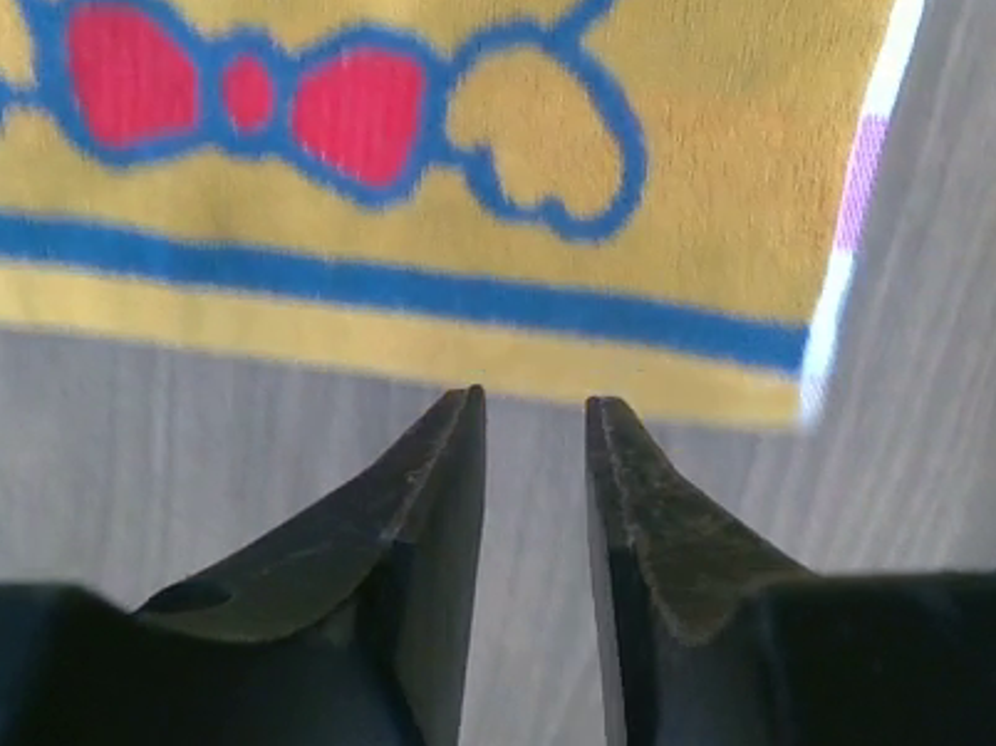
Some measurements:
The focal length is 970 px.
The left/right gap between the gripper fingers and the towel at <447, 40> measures 19 millimeters to the left.
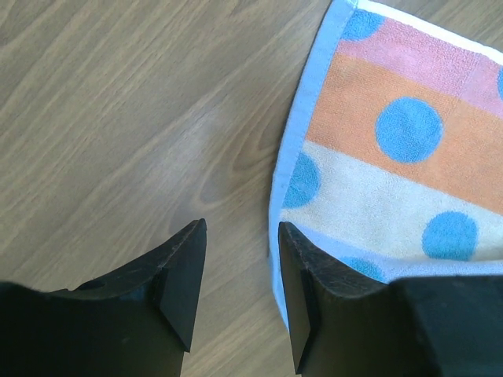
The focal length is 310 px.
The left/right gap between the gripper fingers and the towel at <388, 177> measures 105 millimeters to the right.
